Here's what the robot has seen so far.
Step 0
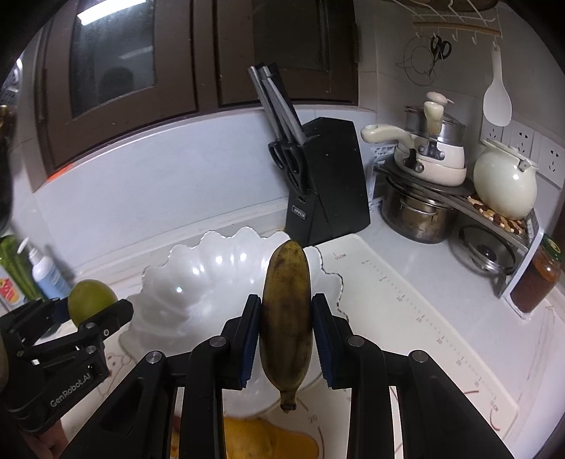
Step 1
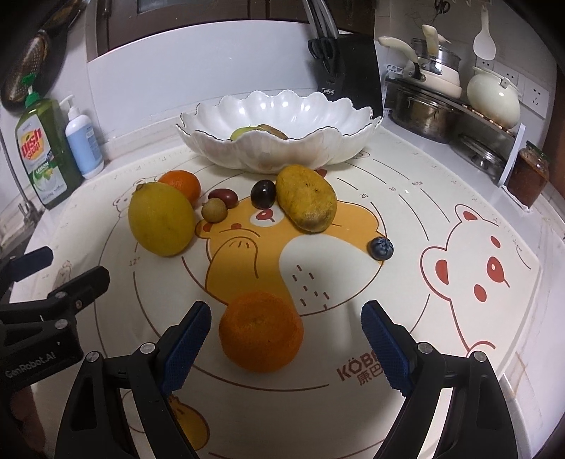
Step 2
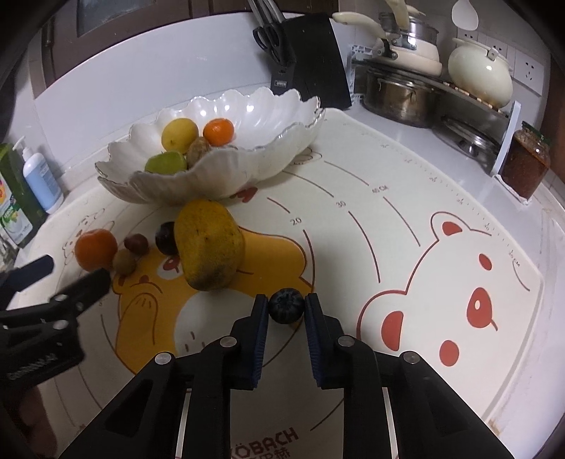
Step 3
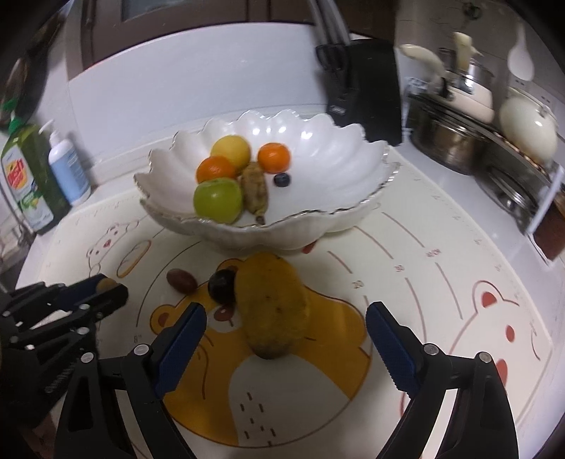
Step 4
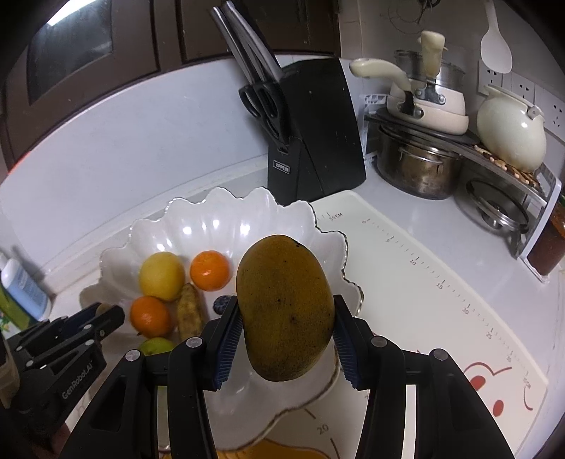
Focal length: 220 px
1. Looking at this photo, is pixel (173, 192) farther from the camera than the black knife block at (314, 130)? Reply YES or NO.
YES
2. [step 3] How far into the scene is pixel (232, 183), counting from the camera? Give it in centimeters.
19.4 cm
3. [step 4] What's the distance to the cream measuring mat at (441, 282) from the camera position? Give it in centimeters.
21.9 cm
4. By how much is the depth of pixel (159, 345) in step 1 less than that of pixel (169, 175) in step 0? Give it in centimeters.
25.4 cm
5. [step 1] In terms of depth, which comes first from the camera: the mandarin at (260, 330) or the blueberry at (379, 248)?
the mandarin
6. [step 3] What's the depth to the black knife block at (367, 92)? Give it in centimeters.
28.9 cm
